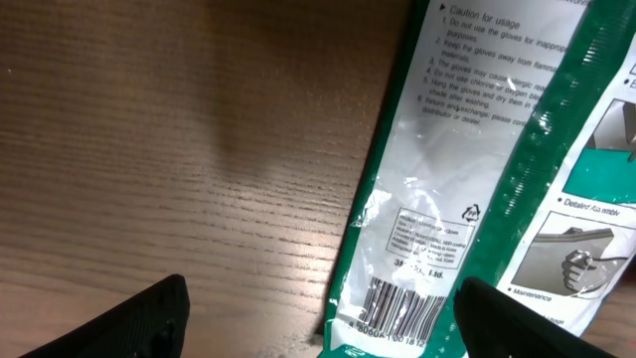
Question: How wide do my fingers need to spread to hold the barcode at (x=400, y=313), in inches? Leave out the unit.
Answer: 1.4

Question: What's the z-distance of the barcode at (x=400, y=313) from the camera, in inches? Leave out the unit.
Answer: 6.0

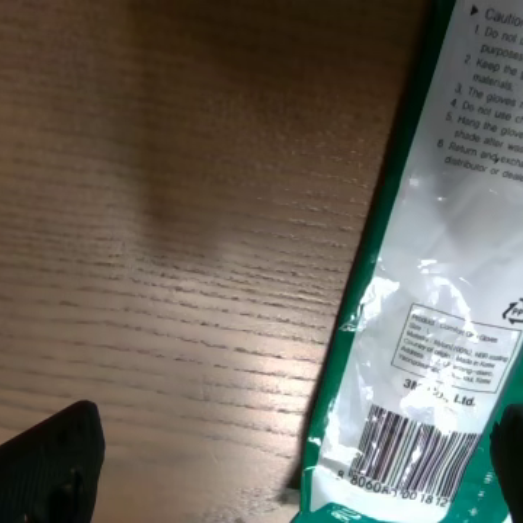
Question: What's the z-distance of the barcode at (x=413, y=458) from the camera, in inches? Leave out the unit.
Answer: 6.0

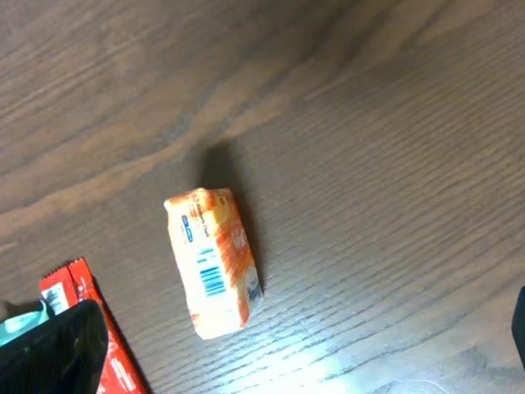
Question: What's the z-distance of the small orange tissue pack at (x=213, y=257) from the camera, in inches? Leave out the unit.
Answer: 8.0

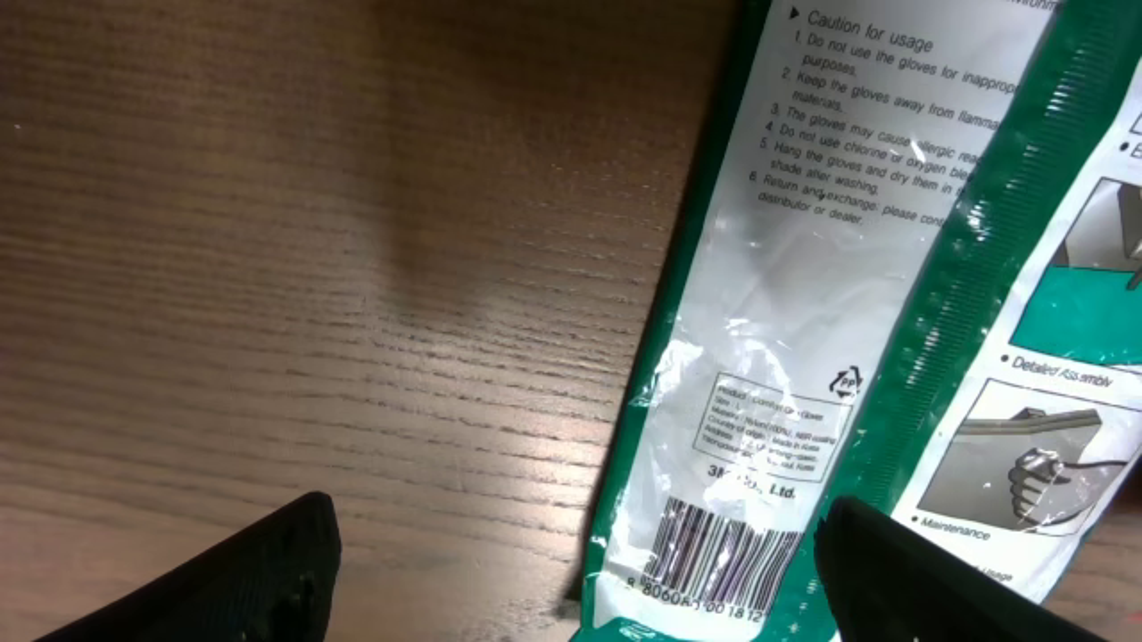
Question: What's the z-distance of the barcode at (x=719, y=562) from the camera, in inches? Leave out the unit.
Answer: 6.0

